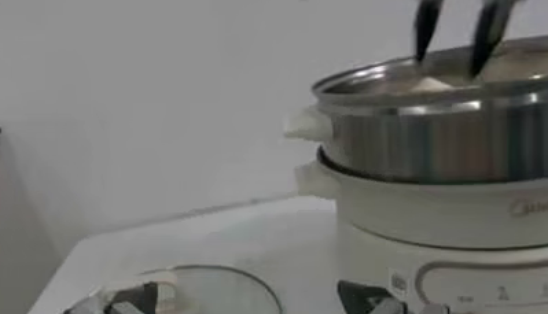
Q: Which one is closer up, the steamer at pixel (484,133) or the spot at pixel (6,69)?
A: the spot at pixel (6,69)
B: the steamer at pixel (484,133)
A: B
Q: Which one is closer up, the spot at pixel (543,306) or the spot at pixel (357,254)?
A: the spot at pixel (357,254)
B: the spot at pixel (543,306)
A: B
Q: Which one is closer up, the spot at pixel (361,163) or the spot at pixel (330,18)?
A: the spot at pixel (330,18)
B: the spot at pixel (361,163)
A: B
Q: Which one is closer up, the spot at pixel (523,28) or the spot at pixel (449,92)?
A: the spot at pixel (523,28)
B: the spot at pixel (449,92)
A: B
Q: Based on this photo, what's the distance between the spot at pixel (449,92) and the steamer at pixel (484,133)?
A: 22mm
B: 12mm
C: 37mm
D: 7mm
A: C
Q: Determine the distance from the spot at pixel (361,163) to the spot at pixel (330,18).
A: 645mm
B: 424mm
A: B
